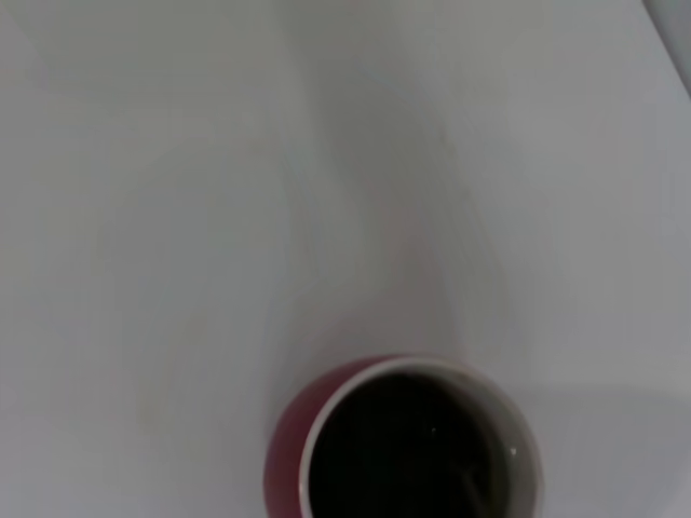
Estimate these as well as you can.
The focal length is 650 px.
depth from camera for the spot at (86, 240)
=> 0.293 metres
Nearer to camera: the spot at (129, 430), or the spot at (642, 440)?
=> The spot at (129, 430)
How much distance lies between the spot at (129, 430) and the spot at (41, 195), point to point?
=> 0.111 metres
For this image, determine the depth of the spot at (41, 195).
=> 0.295 metres
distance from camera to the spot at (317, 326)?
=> 0.301 metres
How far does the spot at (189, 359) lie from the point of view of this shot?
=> 0.287 metres
